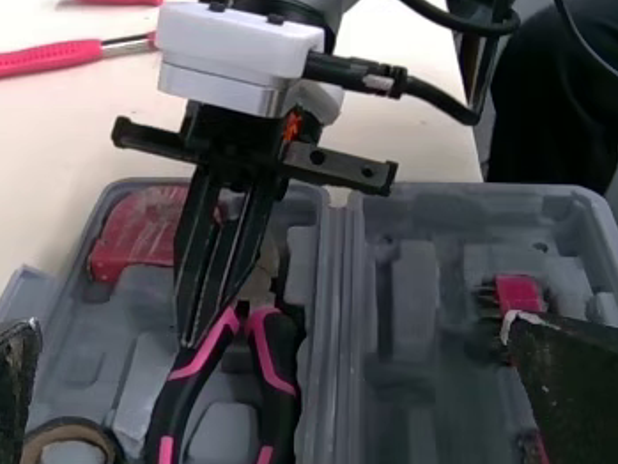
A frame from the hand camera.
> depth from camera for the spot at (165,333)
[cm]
29.1
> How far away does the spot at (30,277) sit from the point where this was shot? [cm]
30.4
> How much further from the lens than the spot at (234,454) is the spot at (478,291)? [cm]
5.7
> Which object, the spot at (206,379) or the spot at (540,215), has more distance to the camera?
spot at (540,215)
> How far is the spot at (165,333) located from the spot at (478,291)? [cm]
13.4
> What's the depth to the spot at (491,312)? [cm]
29.7
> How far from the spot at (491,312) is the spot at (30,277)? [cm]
20.1
